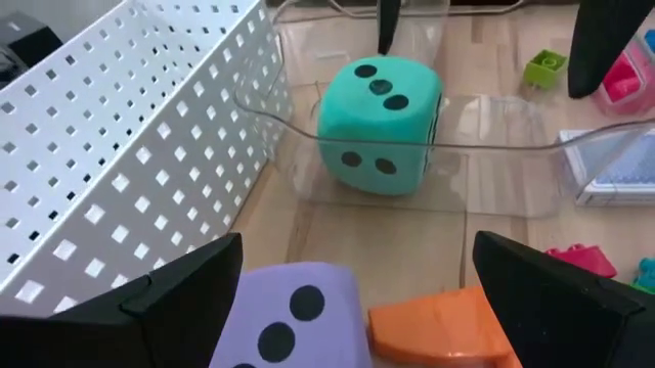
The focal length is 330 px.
[request] If a point cloud filter discards everything nearer than a cutoff distance, which of the teal die located at 383,93 or the purple die located at 294,325 could survive while the other is cut?
[reply] the teal die
[request] With focus locked on the purple die located at 294,325, does the teal die located at 383,93 sit in front of the focus or behind the focus?
[reply] behind the focus
